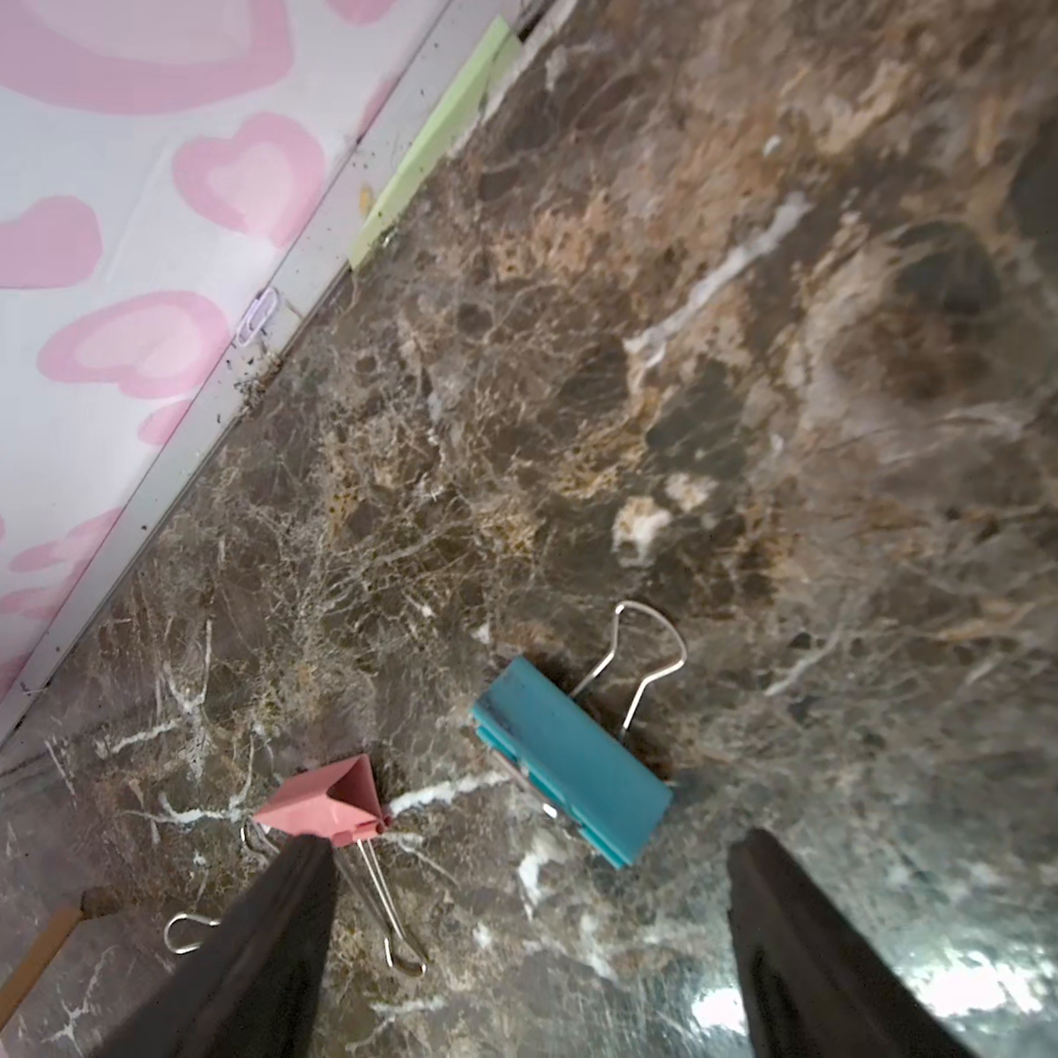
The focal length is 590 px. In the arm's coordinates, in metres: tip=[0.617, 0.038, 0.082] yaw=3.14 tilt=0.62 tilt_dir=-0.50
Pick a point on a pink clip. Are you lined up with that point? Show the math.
Pink clip: pixel (325, 802)
Spot straight below the gripper: (660, 707)
Gap right in the image ≈ -0.105 m
Gap up in the image ≈ -0.052 m
Image right, in the arm's axes = (cos(yaw), sin(yaw)) = (cos(3.14), sin(3.14)) = (-1.000, 0.002)
Image up, in the arm's axes = (-sin(yaw), cos(yaw)) = (-0.002, -1.000)
Move = gap right × image right + gap up × image up = -0.105 × (-1.000, 0.002) + (-0.052) × (-0.002, -1.000) = (0.105, 0.052) m
Target = tip + move = (0.617, 0.038) + (0.105, 0.052) = (0.722, 0.090) m
Length of the move = √(0.105² + 0.052²) = 0.117 m
Lined up (within 0.02 m)? 0.117 ≥ 0.02, so no
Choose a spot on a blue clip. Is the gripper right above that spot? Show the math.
Blue clip: pixel (571, 765)
Spot straight below the gripper: (660, 707)
Gap right in the image ≈ -0.016 m
Gap up in the image ≈ -0.012 m
Image right, in the arm's axes = (cos(yaw), sin(yaw)) = (cos(3.14), sin(3.14)) = (-1.000, 0.002)
Image up, in the arm's axes = (-sin(yaw), cos(yaw)) = (-0.002, -1.000)
Move = gap right × image right + gap up × image up = -0.016 × (-1.000, 0.002) + (-0.012) × (-0.002, -1.000) = (0.016, 0.012) m
Target = tip + move = (0.617, 0.038) + (0.016, 0.012) = (0.633, 0.050) m
Length of the move = √(0.016² + 0.012²) = 0.02000 m
Lined up (within 0.02 m)? 0.02000 ≥ 0.02, so no
